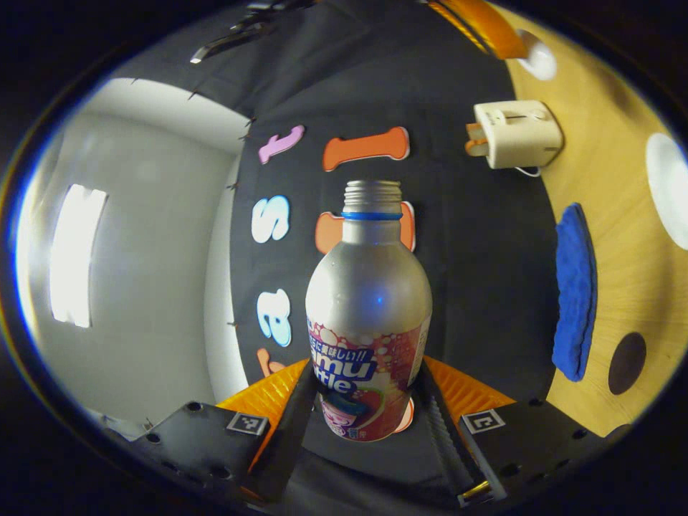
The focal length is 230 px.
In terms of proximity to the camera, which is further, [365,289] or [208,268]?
[208,268]

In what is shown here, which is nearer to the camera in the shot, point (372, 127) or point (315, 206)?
point (372, 127)

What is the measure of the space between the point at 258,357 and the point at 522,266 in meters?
0.982

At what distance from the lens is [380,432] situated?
109mm

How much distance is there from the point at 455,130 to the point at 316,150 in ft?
1.671

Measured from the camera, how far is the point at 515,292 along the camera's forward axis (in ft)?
1.294

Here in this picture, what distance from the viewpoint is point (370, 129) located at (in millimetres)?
619

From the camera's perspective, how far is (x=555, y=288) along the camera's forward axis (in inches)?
13.41

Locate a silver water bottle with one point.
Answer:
[368, 287]

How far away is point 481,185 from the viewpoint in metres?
0.491

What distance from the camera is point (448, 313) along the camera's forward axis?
46.4 centimetres

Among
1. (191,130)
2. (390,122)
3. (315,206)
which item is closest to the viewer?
(390,122)

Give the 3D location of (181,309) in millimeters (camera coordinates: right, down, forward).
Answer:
(-1050, 360, 1169)

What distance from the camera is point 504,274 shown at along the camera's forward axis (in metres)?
0.418

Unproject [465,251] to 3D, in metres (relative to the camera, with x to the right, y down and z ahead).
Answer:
(0.281, -0.017, 0.479)

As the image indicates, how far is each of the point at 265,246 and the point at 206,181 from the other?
43.53 inches

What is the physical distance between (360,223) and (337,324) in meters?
0.050

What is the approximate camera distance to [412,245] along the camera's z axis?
549 millimetres
